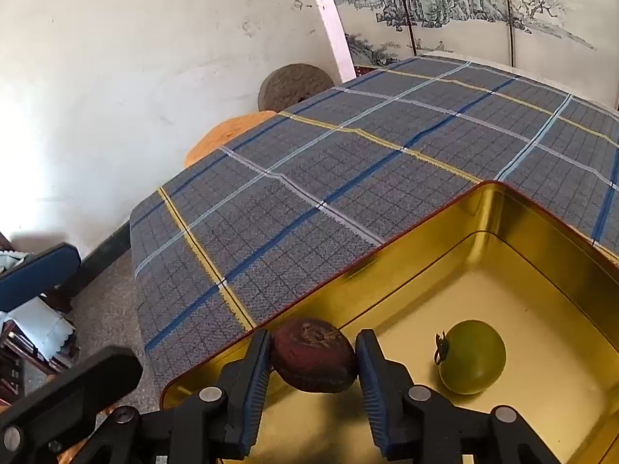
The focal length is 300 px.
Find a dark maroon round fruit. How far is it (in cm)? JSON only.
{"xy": [314, 359], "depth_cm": 10.2}
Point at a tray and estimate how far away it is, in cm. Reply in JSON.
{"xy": [551, 320], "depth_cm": 13.5}
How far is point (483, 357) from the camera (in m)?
0.12
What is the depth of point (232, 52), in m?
1.20
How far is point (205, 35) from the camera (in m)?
1.07
